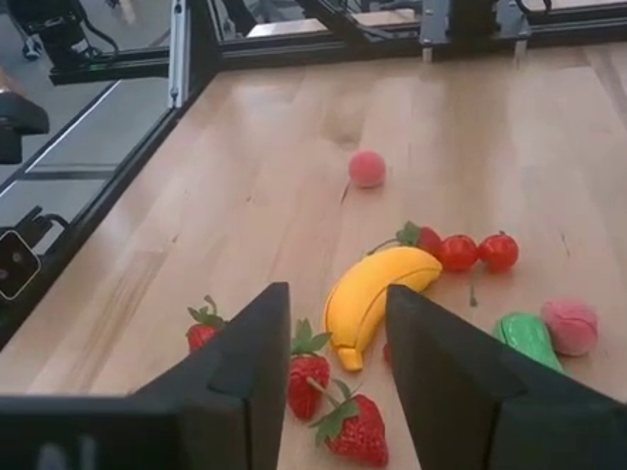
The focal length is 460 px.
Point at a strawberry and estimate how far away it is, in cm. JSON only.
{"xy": [309, 367], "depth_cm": 25.8}
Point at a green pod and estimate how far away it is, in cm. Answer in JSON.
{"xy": [522, 331], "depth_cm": 25.2}
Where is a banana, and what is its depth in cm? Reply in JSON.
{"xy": [405, 265], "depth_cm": 30.1}
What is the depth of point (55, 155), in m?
2.461
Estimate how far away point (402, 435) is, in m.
0.248
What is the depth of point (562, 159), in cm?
39.7
